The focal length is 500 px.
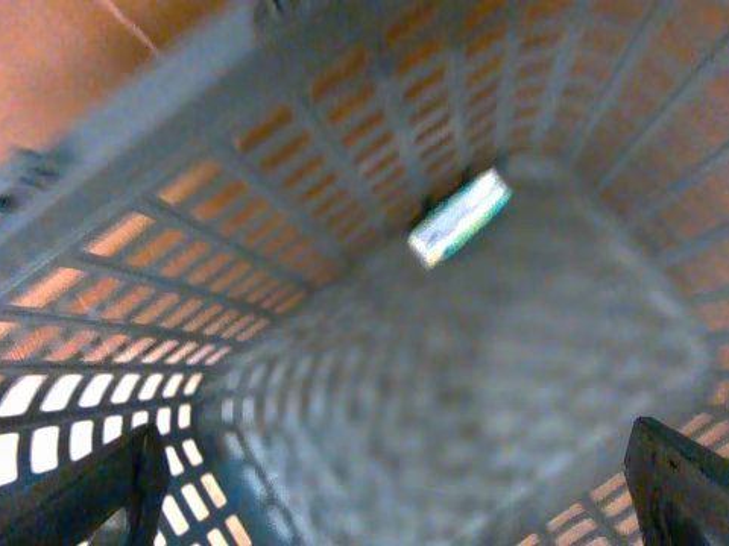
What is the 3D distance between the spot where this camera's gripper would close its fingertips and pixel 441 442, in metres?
0.288

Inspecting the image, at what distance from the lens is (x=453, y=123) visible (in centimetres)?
28.7

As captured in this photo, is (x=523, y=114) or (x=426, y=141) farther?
(x=523, y=114)

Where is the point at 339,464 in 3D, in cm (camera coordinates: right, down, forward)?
(-1.8, 14.7, 37.7)

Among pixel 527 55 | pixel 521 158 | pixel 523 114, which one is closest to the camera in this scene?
pixel 527 55

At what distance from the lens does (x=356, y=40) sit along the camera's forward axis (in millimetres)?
184

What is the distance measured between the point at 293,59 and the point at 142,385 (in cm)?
24.7

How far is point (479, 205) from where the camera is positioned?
0.333 meters

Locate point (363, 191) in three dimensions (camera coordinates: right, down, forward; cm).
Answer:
(0.0, -4.9, 30.0)

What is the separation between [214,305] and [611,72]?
0.272 meters

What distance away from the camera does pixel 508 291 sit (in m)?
0.368

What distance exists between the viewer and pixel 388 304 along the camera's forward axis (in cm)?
38.6

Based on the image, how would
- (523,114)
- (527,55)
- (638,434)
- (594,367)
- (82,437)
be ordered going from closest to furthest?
(638,434) → (527,55) → (82,437) → (523,114) → (594,367)

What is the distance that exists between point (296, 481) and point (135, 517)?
0.318m

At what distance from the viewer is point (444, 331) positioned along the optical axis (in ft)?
1.227

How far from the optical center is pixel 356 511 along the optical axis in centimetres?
37.0

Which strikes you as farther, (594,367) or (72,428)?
(594,367)

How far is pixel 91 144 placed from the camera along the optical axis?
0.170m

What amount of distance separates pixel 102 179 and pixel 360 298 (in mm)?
236

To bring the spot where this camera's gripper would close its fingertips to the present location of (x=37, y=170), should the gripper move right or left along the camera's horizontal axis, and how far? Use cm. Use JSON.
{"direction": "left", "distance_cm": 11.5}

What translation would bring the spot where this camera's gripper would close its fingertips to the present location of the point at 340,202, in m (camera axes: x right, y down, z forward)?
(-0.020, -0.076, 0.200)

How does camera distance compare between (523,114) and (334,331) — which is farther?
(334,331)

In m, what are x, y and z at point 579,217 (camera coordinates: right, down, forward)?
(0.164, -0.042, 0.363)

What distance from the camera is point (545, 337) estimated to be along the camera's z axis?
0.358 metres

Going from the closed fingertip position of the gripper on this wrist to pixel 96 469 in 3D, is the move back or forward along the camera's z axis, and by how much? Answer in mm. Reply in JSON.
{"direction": "back", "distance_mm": 18}

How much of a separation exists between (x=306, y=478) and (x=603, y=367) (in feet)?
0.783

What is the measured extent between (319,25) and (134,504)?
0.494 feet
